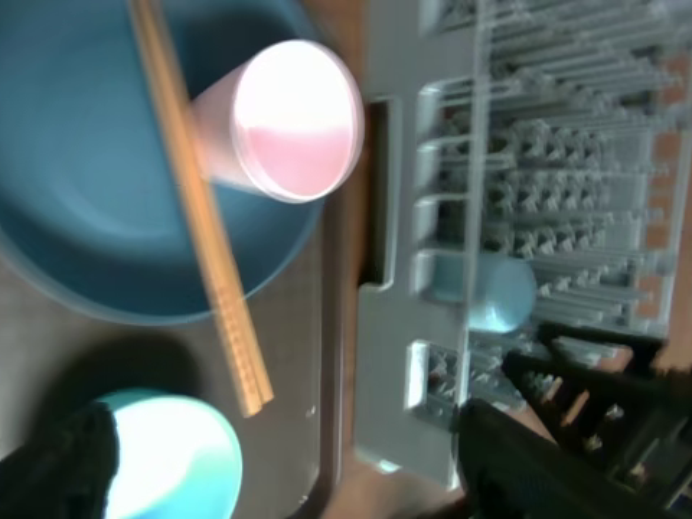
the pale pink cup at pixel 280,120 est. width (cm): 9.0
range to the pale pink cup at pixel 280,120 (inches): 9.4
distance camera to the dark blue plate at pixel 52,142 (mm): 243
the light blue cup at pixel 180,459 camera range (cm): 30.7
